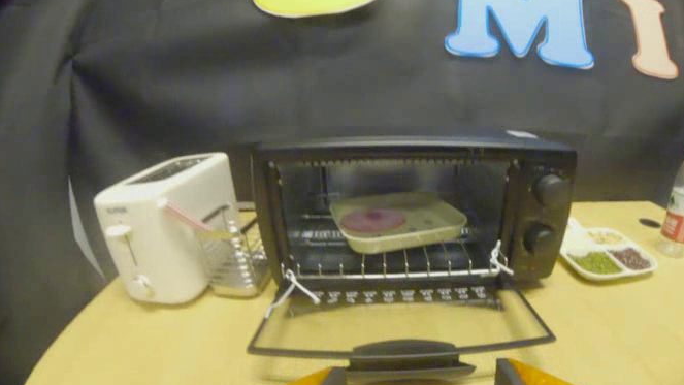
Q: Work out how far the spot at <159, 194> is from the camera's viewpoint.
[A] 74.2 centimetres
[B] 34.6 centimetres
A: [B] 34.6 centimetres
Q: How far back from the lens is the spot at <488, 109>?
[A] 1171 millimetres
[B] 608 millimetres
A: [B] 608 millimetres
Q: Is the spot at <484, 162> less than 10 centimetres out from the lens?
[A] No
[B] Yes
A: [A] No
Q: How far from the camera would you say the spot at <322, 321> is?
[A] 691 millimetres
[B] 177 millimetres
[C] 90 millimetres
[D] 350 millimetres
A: [D] 350 millimetres
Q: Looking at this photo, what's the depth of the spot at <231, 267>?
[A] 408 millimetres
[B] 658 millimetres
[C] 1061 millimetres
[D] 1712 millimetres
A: [A] 408 millimetres
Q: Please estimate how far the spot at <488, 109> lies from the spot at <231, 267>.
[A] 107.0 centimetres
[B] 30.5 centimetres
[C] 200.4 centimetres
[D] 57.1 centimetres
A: [D] 57.1 centimetres
